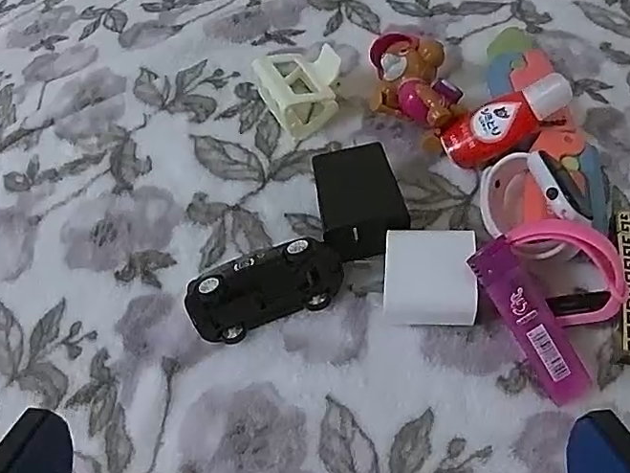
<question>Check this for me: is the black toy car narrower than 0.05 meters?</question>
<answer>yes</answer>
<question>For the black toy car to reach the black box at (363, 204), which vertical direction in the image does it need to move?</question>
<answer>up</answer>
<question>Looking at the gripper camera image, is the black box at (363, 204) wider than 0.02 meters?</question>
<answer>yes</answer>
